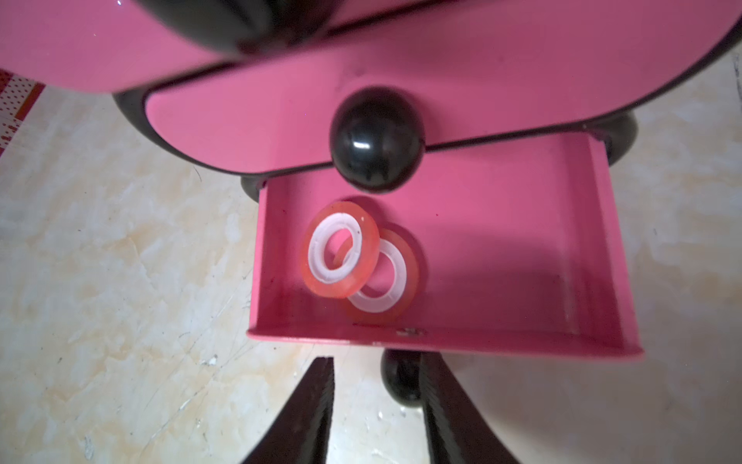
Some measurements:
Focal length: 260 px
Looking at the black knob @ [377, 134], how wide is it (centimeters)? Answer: About 2.9 centimeters, judging by the image.
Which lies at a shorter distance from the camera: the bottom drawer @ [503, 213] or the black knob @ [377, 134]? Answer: Looks like the black knob.
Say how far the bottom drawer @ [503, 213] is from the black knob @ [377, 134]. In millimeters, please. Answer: Roughly 101 millimeters.
